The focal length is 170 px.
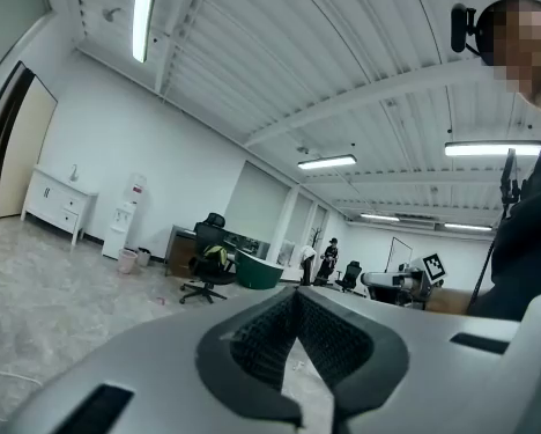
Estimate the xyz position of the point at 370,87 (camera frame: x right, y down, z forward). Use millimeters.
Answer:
(999, -1332, 1350)

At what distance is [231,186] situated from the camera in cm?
373.7

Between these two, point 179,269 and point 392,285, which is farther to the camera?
point 179,269

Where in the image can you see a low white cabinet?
(61, 203)

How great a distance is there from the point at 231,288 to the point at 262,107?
3223 millimetres

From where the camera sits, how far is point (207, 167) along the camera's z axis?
3384 mm

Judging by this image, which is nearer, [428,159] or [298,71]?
[298,71]

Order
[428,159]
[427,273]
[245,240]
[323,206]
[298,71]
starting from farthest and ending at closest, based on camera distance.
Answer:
[323,206]
[245,240]
[428,159]
[298,71]
[427,273]

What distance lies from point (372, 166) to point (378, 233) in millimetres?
2815

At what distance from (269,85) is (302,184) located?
298.2 cm

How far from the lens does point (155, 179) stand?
2.873m

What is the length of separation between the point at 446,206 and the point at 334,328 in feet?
16.633

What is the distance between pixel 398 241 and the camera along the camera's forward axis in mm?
2700

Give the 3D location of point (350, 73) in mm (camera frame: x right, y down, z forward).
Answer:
(796, -1484, 1359)

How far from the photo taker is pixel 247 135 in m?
3.498

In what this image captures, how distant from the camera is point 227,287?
3206 millimetres

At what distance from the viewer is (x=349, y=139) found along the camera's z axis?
7.965 feet

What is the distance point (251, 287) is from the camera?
3.729 meters

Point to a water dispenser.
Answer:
(124,218)
